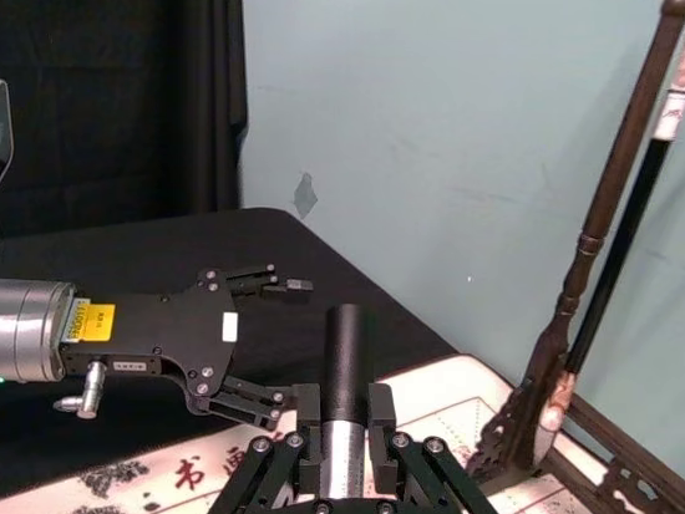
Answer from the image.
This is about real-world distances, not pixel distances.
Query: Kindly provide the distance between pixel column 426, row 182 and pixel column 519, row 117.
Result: roughly 13.1 centimetres
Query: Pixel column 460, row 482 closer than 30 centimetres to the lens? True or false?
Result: true
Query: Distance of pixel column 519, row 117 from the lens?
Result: roughly 41.8 centimetres
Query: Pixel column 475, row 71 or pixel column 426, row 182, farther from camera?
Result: pixel column 426, row 182
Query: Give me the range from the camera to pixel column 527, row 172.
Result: roughly 42.2 centimetres
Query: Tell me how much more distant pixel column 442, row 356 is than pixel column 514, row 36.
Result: roughly 9.3 centimetres
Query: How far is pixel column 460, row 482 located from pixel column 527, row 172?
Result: roughly 34.0 centimetres
